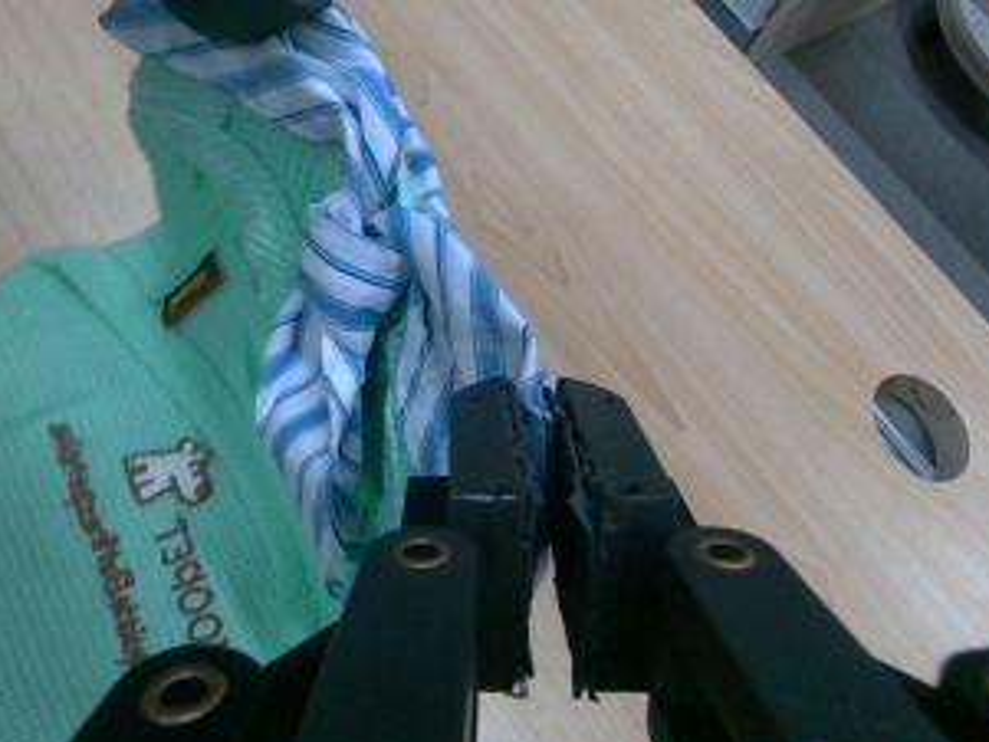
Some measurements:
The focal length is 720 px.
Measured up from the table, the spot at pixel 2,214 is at 0.0 inches.
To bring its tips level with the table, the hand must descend 4.8 inches.
